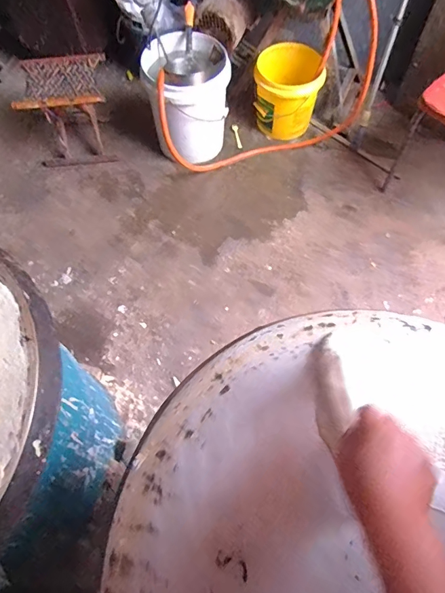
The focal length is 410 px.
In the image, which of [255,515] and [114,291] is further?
[114,291]

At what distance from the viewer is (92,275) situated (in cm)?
147.7

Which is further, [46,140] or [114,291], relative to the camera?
[46,140]

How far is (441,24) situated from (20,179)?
1.74 metres

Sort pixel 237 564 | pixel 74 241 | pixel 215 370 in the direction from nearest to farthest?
1. pixel 237 564
2. pixel 215 370
3. pixel 74 241

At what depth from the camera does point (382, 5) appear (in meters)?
1.64

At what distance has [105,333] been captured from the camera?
4.495 ft

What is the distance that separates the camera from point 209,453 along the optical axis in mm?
500

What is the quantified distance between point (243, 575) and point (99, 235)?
4.394ft

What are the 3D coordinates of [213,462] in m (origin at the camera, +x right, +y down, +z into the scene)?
(-0.011, 0.199, 0.495)

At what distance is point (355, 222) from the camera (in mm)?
1571

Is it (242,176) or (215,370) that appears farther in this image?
(242,176)

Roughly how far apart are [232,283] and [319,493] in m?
1.02

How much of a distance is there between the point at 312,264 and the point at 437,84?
26.42 inches

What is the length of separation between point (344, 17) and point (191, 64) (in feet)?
2.47

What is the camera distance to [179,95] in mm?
1437

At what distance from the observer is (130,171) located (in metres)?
1.68

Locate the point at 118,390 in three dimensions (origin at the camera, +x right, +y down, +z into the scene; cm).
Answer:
(-31.2, 28.1, 123.6)

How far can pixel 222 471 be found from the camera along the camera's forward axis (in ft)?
1.61

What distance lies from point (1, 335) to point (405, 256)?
4.490 feet

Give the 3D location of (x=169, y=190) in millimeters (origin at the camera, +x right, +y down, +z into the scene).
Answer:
(-208, -420, 1633)

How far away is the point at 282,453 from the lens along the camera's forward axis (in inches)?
19.70

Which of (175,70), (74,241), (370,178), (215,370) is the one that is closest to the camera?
(215,370)
